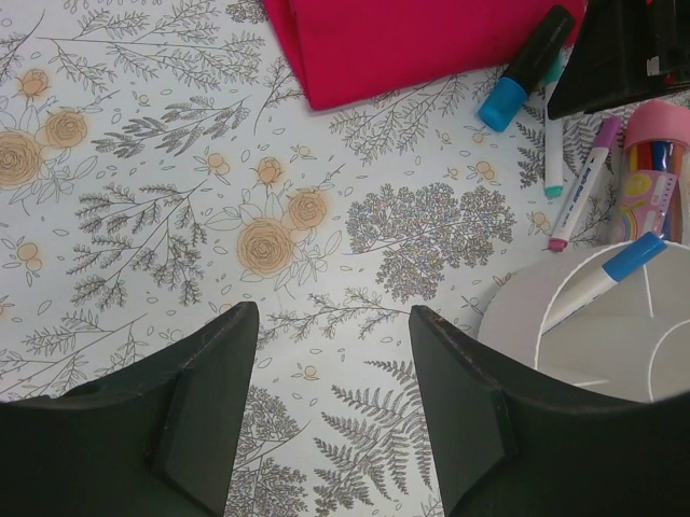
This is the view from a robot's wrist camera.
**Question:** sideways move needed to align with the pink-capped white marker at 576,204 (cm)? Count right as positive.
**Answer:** 18.6

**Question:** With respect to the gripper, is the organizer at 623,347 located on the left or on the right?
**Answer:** right

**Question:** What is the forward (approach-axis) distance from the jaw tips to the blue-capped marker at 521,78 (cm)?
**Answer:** 23.0

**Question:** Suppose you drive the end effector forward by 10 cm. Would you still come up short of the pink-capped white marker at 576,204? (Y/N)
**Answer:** Y

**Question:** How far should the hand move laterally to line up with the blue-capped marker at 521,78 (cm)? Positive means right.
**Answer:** 14.0

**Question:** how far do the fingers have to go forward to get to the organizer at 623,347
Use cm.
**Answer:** 2.5

